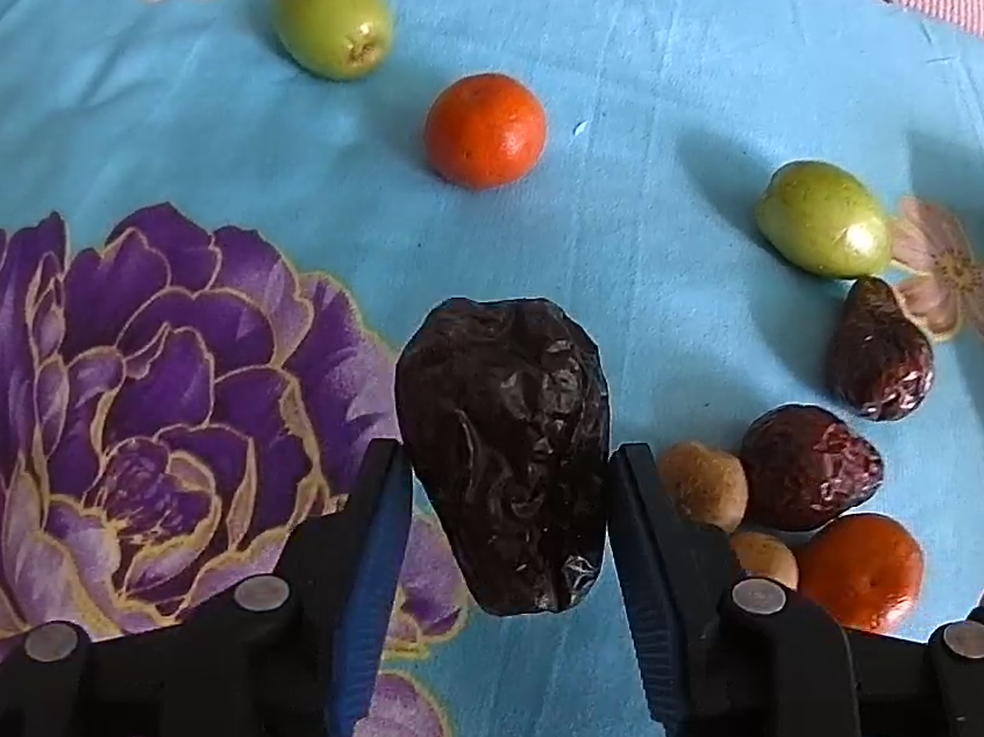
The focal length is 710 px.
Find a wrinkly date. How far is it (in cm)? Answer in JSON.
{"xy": [503, 450], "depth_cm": 10.6}
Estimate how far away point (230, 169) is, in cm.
21.9
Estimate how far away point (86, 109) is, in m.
0.221
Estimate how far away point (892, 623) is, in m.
0.149
